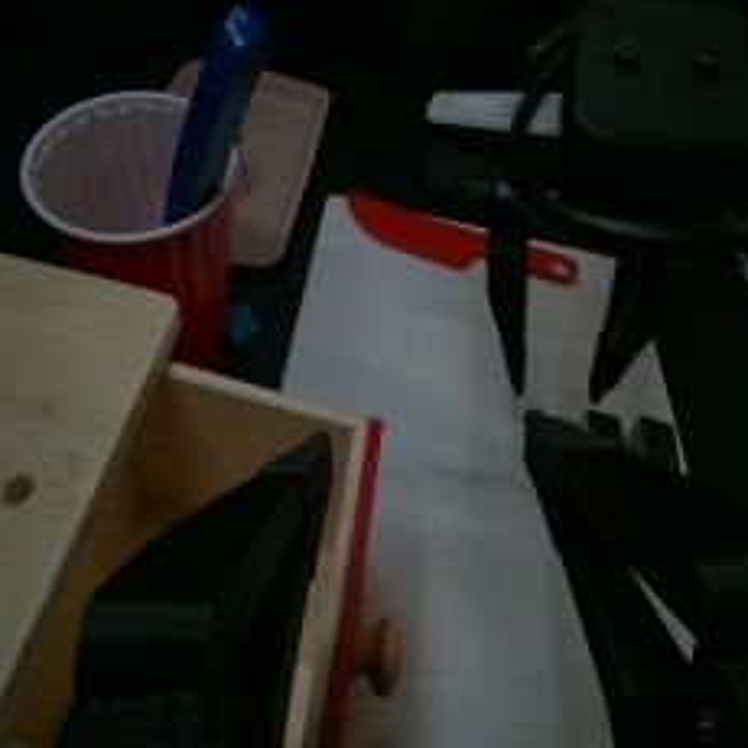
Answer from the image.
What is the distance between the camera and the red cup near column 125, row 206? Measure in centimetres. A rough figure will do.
29
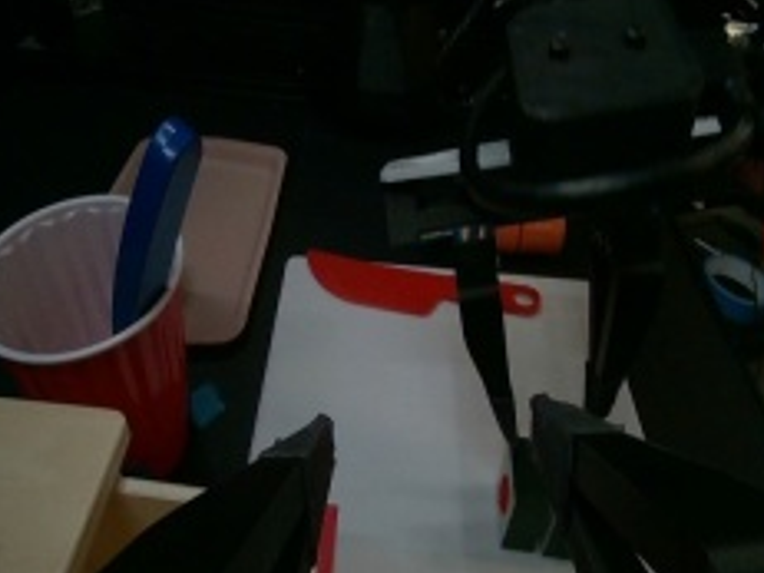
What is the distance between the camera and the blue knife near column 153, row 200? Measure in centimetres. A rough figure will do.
20
